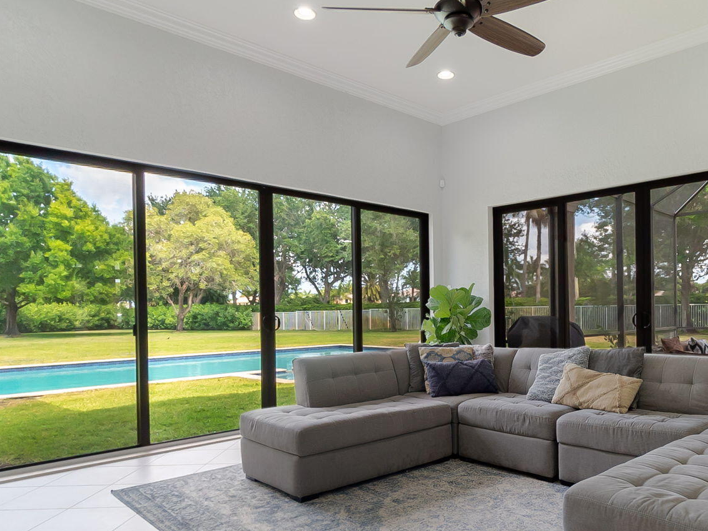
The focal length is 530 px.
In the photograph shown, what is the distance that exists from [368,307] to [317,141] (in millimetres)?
1806

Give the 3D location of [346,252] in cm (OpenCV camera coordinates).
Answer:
(-2, -12, 585)

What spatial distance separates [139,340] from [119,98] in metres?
1.84

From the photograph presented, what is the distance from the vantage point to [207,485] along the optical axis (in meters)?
3.51

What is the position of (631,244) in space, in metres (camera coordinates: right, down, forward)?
(2.68, -0.20, 4.74)

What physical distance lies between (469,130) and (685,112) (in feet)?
8.14

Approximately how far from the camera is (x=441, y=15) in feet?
9.89

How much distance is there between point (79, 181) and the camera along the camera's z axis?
176 inches

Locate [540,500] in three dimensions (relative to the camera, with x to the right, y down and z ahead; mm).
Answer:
(1099, 1384, 2845)

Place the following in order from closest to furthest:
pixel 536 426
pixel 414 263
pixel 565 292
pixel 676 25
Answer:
pixel 536 426
pixel 676 25
pixel 565 292
pixel 414 263

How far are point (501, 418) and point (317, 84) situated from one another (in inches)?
148

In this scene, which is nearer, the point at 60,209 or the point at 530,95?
the point at 60,209

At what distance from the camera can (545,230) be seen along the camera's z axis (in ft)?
18.1

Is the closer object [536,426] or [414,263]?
[536,426]

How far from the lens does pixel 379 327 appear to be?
19.7 feet

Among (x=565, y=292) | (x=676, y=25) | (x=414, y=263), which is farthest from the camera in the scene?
(x=414, y=263)

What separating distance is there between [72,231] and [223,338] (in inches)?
55.6

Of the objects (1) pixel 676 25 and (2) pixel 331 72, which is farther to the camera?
(2) pixel 331 72

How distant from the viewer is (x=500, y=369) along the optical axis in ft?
14.2

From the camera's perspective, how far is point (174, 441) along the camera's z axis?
463 centimetres

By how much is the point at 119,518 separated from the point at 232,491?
2.01 ft

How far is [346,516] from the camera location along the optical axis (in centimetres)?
280

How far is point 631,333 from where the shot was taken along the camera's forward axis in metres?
4.67
